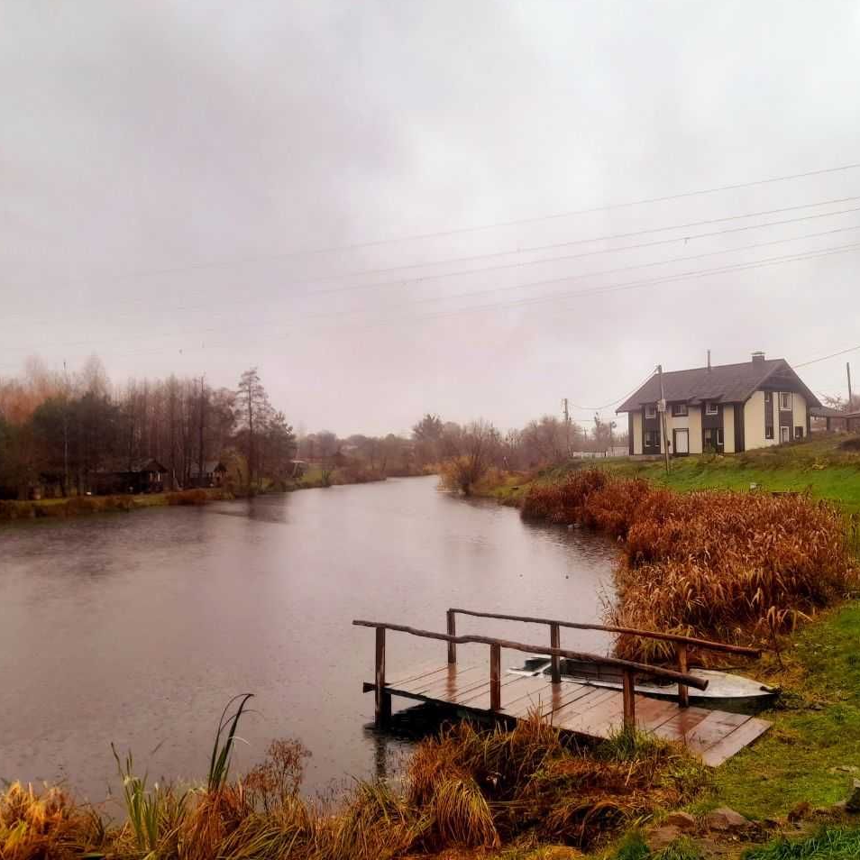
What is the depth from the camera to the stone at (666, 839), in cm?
482.6
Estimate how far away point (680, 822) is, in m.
4.977
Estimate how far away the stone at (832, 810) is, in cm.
458.6
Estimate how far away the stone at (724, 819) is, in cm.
481.6
